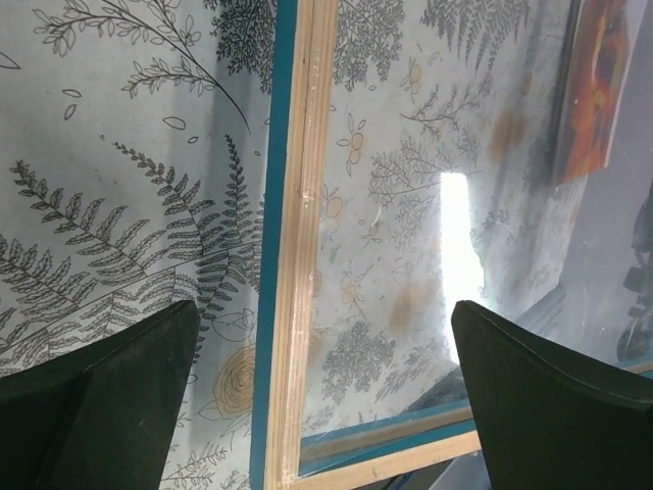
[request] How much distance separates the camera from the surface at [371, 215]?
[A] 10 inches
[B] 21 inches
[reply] A
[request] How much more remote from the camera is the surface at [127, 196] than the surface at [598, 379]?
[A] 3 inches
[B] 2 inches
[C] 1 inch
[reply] A
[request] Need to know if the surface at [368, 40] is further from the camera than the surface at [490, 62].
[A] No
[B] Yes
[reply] A
